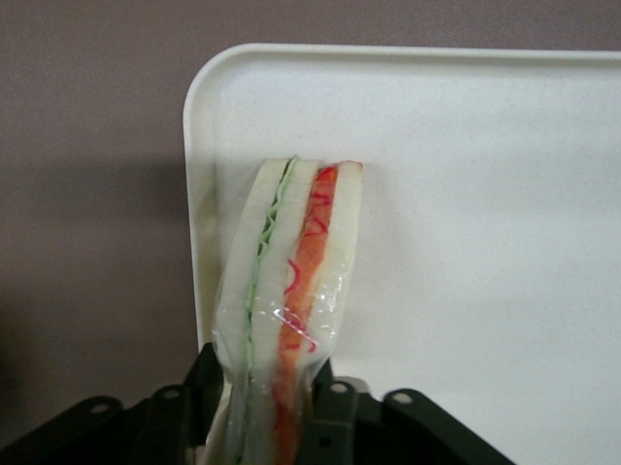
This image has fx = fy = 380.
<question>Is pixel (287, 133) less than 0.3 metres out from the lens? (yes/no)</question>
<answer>yes</answer>
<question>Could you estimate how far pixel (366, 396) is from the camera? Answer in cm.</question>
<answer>Somewhere near 12.2 centimetres.</answer>
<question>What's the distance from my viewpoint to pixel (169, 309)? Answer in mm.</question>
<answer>The camera is 216 millimetres from pixel (169, 309).</answer>
